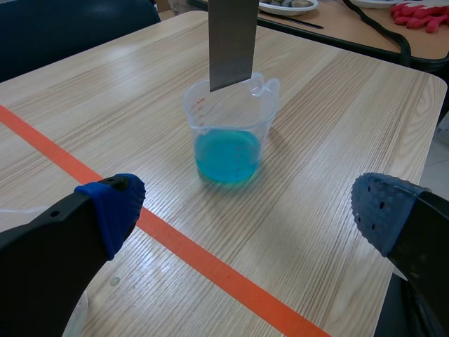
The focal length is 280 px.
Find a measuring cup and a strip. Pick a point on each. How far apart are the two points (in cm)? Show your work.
Measuring cup: at (229, 119), depth: about 33.2 cm
Strip: at (257, 300), depth: about 22.4 cm
Difference in the image plane: about 17.0 cm
Depth difference = 33.2 - 22.4 = 10.8 cm
Total distance = sqrt(difference in the image plane^2 + depth difference^2) = sqrt(17.0^2 + 10.8^2) = 20.1 cm
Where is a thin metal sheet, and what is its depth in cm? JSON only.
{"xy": [233, 17], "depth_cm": 19.9}
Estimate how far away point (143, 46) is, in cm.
54.6
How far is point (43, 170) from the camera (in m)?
0.315
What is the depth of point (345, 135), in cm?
37.1
